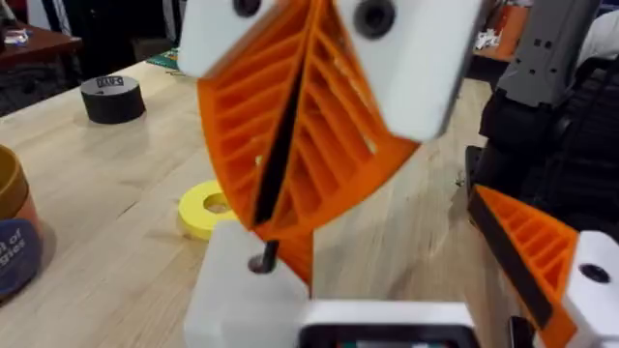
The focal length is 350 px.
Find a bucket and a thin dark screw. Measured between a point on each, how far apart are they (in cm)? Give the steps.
Bucket: pixel (14, 232), depth: about 28.3 cm
Thin dark screw: pixel (261, 261), depth: about 12.9 cm
Gap in the image plane: about 21.8 cm
Depth gap = 28.3 - 12.9 = 15.4 cm
Distance = sqrt(gap in the image plane^2 + depth gap^2) = sqrt(21.8^2 + 15.4^2) = 26.7 cm
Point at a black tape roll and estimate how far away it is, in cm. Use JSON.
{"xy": [110, 97], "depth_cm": 54.3}
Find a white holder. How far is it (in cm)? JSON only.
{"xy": [237, 296], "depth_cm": 11.3}
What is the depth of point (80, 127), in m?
0.547
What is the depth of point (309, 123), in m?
0.099
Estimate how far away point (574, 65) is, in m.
0.343
